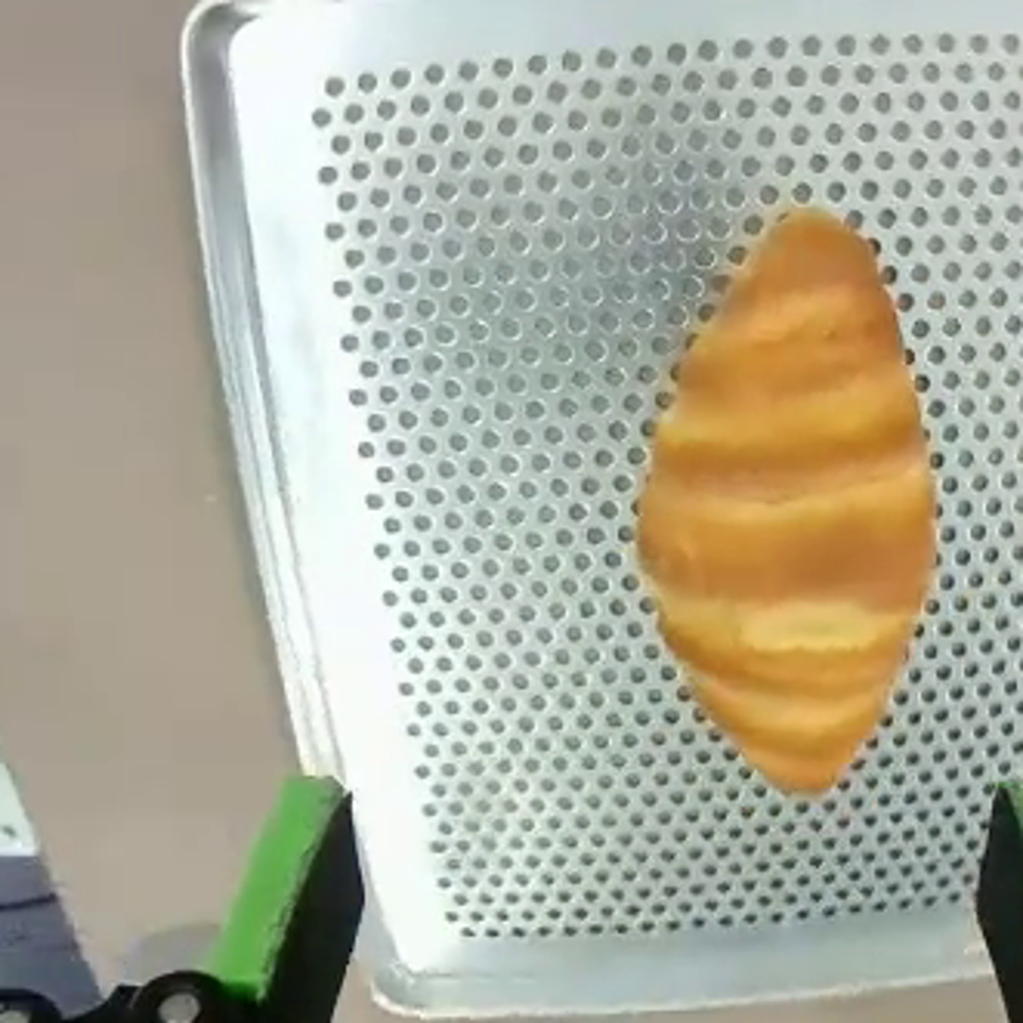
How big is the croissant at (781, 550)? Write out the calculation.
Real size: about 12.2 cm
Endpoints: (734, 739), (859, 238)
Size in the image = sqrt((859 - 734)^2 + (739 - 238)^2) = 516 px
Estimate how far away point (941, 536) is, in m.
0.294
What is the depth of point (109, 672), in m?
0.301
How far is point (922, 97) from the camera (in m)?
0.255
